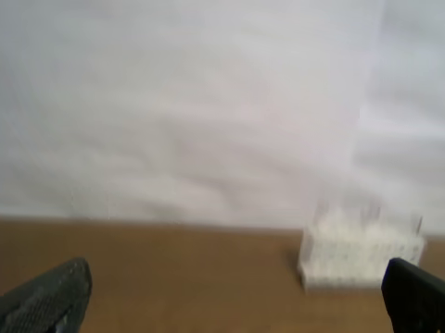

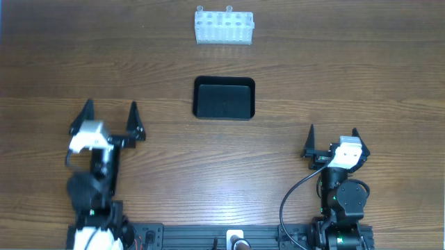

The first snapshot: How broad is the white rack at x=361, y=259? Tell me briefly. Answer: Close to 8 in.
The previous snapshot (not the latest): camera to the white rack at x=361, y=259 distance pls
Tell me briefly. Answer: Roughly 18 in from the viewpoint.
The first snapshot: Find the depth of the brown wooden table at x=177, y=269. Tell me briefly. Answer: 20 in.
